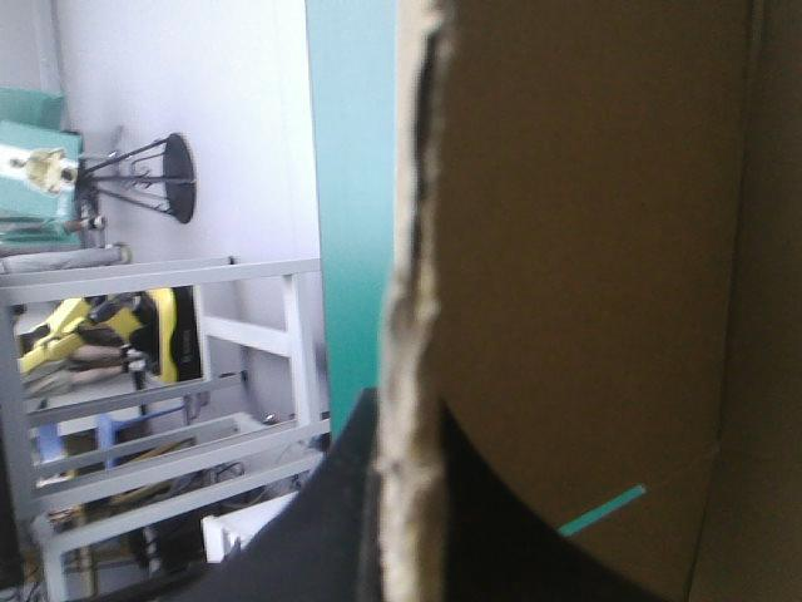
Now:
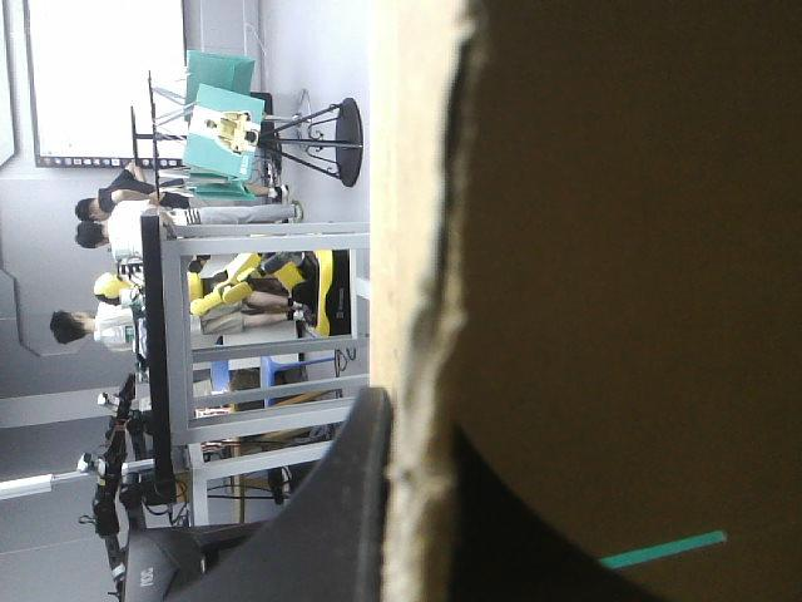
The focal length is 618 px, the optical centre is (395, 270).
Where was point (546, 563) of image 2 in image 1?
on the gripper
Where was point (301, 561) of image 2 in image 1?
on the gripper
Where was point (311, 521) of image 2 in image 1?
on the gripper
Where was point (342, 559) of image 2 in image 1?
on the gripper
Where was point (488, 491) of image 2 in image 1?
on the gripper
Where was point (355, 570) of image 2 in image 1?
on the gripper
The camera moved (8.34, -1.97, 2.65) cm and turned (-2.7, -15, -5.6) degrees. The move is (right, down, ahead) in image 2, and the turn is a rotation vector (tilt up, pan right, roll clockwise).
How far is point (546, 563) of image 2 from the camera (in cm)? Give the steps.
In image 1: it moves with the camera, so can't triangulate
Depth ≈ 6.4 cm
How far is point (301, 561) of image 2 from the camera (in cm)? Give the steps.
In image 1: it moves with the camera, so can't triangulate
Depth ≈ 6.5 cm
